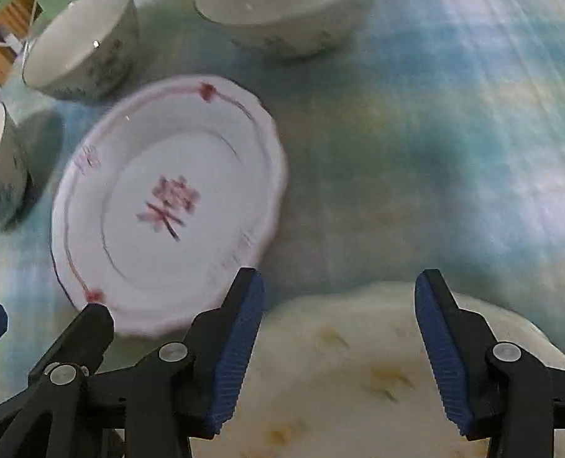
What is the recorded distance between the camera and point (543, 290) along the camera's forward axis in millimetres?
175

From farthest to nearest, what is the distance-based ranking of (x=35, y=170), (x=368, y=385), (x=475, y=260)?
(x=35, y=170) → (x=475, y=260) → (x=368, y=385)

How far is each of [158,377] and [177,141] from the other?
0.22 metres

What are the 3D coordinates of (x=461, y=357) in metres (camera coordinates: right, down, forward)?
(0.039, 0.030, 0.077)

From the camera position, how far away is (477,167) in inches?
8.23

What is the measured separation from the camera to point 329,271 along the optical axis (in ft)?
0.70

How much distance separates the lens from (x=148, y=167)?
0.872 ft

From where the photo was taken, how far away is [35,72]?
0.909 ft

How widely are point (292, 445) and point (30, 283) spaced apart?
9.72 inches

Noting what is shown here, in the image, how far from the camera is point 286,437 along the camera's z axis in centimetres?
17.0

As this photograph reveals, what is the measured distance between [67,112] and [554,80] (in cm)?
43.7

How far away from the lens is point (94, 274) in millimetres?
231

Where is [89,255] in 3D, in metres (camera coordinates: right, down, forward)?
(-0.133, 0.022, 0.240)

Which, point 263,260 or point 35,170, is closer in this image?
point 263,260

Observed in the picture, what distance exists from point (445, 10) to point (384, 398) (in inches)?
11.35

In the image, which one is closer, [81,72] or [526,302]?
[526,302]

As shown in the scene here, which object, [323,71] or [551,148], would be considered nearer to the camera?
[551,148]

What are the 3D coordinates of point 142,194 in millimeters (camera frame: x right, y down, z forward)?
(-101, -22, 260)

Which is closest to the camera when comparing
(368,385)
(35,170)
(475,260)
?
(368,385)

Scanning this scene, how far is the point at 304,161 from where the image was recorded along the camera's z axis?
0.24 m

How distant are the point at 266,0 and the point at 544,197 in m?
0.25

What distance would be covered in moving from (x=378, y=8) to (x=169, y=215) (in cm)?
23.4

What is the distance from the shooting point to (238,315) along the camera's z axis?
98 millimetres
